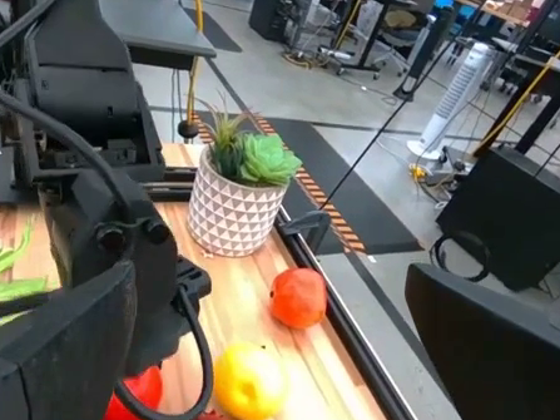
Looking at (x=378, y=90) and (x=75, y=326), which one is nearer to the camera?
(x=75, y=326)

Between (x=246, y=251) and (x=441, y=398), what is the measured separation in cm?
130.5

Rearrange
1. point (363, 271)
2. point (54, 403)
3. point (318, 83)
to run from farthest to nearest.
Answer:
1. point (318, 83)
2. point (363, 271)
3. point (54, 403)

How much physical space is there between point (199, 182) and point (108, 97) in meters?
0.310

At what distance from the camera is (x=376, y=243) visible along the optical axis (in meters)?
2.207

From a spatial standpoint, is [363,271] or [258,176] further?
[363,271]

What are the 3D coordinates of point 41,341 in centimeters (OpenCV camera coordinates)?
(-3.7, 2.1, 6.0)

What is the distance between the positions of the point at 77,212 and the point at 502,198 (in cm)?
237.3

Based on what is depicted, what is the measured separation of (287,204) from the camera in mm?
2146

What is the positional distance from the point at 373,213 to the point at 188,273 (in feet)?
7.123

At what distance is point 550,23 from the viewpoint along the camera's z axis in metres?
2.544

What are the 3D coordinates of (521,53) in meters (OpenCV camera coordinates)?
(1.427, -0.932, 2.553)

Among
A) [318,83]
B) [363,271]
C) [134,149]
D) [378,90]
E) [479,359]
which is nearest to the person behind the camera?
[479,359]

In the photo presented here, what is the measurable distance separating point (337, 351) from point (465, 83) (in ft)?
10.001

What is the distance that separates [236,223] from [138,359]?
31.1 centimetres

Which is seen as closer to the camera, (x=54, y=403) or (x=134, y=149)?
(x=54, y=403)

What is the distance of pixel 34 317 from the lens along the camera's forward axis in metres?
0.069

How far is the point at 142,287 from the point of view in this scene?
22.2 cm

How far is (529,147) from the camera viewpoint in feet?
8.840

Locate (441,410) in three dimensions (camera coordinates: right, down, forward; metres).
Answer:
(0.570, 0.713, 1.508)

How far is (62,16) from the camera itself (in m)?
0.238

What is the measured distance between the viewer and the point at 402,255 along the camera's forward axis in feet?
7.218

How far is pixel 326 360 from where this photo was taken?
1.672 ft
